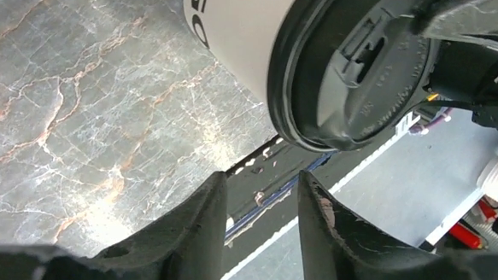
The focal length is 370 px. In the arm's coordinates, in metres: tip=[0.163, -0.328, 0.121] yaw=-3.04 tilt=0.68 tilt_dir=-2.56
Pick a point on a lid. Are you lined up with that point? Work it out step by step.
Lid: pixel (363, 45)
Spot straight below the gripper: (154, 80)
Gap right in the image ≈ 0.033 m
Gap up in the image ≈ 0.053 m
Image right, in the arm's axes = (cos(yaw), sin(yaw)) = (cos(-3.04), sin(-3.04)) = (-0.995, -0.101)
Image up, in the arm's axes = (-sin(yaw), cos(yaw)) = (0.101, -0.995)
Move = gap right × image right + gap up × image up = 0.033 × (-0.995, -0.101) + 0.053 × (0.101, -0.995) = (-0.027, -0.056) m
Goal = tip + move = (0.163, -0.328) + (-0.027, -0.056) = (0.136, -0.384) m
Distance to move = √((-0.027)² + (-0.056)²) = 0.062 m
Lined up (within 0.02 m)? 0.062 ≥ 0.02, so no
